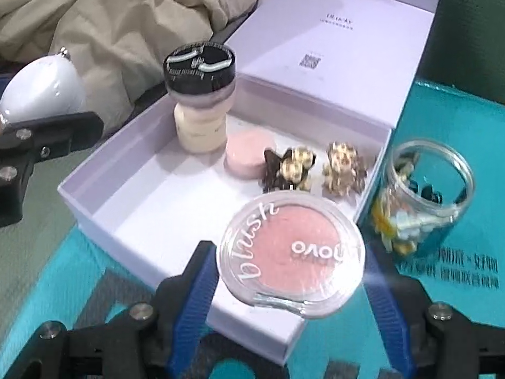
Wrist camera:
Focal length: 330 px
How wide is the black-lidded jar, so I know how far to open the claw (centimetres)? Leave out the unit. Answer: 5.5
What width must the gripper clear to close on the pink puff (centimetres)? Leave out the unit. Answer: 3.9
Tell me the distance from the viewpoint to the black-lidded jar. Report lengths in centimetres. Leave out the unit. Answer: 27.1
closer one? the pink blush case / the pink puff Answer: pink blush case
